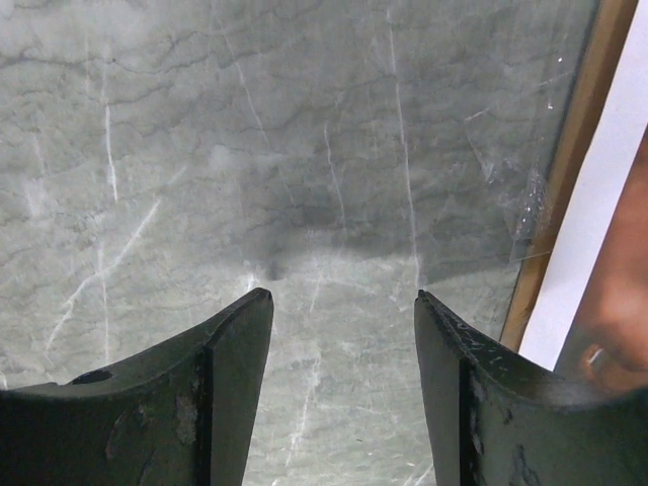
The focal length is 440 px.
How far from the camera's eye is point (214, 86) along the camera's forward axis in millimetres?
128

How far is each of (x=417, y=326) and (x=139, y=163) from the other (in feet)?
0.34

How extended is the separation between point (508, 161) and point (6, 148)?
15.7cm

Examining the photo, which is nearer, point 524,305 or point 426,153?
point 426,153

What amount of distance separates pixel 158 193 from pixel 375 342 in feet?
0.32

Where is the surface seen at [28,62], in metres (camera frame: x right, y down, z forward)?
(-0.083, -0.051, 0.130)

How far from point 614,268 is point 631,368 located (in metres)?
0.05

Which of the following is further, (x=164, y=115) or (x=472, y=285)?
(x=472, y=285)

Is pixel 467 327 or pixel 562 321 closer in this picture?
pixel 467 327

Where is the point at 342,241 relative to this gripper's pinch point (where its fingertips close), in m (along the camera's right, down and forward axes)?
(0.000, -0.019, 0.002)

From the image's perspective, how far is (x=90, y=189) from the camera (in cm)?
15.0

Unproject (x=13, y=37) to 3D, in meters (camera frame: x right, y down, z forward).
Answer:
(-0.085, -0.057, 0.127)

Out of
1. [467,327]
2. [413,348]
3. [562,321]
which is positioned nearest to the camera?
[467,327]

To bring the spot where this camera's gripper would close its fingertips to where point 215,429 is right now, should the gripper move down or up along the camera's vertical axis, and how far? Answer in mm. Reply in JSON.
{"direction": "down", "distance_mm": 21}

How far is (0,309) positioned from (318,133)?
0.486ft

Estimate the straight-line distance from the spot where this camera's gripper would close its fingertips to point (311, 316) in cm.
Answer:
2.5

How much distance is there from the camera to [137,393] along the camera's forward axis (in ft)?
0.21

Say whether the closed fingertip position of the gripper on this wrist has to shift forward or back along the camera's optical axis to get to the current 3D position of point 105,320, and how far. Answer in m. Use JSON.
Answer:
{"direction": "forward", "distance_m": 0.031}

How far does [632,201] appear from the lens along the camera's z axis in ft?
0.41

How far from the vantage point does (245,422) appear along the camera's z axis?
4.62 inches

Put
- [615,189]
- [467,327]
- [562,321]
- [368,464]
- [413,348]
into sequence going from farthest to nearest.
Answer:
[368,464] > [413,348] > [562,321] > [615,189] > [467,327]

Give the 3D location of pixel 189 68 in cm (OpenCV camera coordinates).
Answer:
(-3.7, -4.9, 12.6)

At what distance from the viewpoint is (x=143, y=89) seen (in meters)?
0.13

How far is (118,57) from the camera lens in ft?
0.42

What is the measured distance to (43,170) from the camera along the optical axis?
0.15 m

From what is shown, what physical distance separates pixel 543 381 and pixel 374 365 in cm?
11.3

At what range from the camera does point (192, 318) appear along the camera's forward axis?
0.575 feet
